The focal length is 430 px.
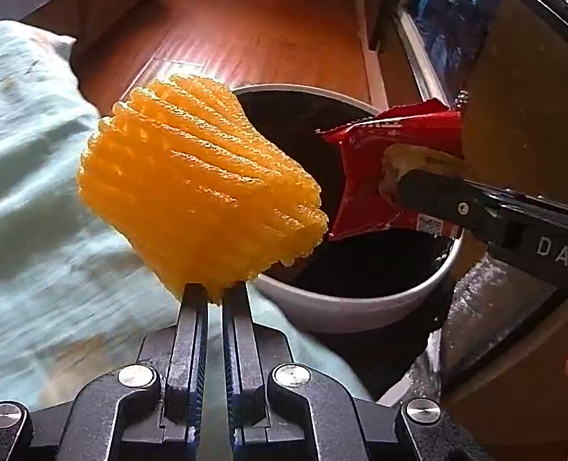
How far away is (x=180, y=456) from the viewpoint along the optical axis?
6.9 cm

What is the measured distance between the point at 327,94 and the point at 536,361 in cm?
31.7

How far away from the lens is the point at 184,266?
113 mm

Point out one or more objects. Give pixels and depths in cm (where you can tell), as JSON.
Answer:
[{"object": "dark cabinet", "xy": [541, 7], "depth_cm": 35.6}, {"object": "red wrapper", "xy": [380, 168], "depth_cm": 18.5}, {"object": "bin", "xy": [358, 303], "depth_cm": 20.7}, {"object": "yellow foam fruit net", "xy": [197, 184]}]

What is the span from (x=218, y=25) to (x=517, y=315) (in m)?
1.414

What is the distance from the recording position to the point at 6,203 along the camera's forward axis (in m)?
0.175

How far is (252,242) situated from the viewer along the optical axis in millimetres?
112

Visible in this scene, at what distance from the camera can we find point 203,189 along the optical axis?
0.368 ft

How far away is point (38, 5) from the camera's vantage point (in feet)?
2.253

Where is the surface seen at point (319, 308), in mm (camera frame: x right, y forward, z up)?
(18, 204, -38)

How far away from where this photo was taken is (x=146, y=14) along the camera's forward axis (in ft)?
4.538

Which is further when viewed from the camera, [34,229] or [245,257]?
[34,229]

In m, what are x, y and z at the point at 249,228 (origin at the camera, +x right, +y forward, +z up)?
(-0.009, 0.111, 0.001)

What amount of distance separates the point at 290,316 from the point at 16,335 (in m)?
0.125

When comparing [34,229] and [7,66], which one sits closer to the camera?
[34,229]

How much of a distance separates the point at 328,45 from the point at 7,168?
58.19 inches

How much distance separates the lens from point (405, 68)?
2.928ft

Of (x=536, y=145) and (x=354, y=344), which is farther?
(x=536, y=145)
